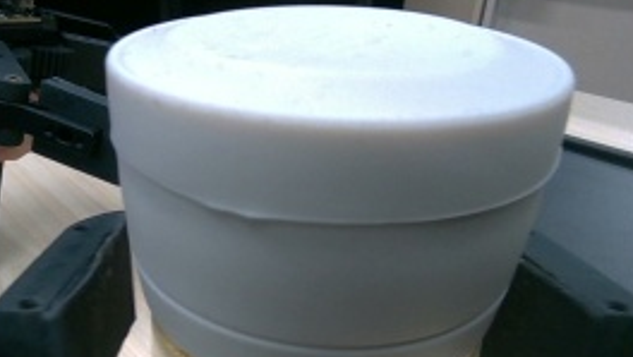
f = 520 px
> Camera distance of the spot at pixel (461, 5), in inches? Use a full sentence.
Judging by eye, the spot at pixel (461, 5) is 61.2 inches from the camera.
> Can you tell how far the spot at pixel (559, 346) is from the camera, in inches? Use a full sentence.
The camera sees the spot at pixel (559, 346) at a depth of 2.9 inches.
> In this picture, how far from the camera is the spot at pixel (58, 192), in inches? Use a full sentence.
The depth of the spot at pixel (58, 192) is 11.2 inches.
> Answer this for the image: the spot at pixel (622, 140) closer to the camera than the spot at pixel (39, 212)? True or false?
False.
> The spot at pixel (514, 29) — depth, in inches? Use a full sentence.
Measured from the camera, the spot at pixel (514, 29) is 59.6 inches away.
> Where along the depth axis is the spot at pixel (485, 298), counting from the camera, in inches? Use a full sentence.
The distance between the camera and the spot at pixel (485, 298) comes out to 2.7 inches.
